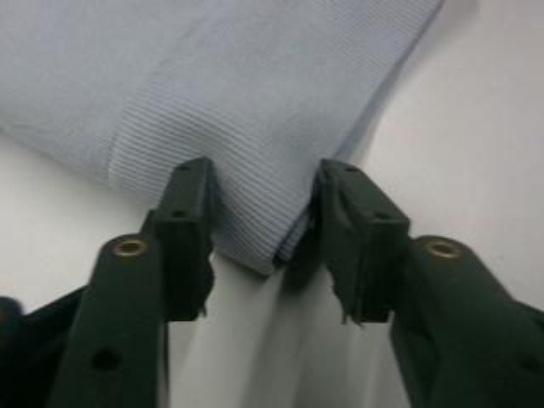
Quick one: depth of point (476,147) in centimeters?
about 11.9 centimetres
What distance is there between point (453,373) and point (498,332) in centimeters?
about 0.9 centimetres
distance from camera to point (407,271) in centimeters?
about 7.2 centimetres
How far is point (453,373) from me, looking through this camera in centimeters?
about 5.4 centimetres
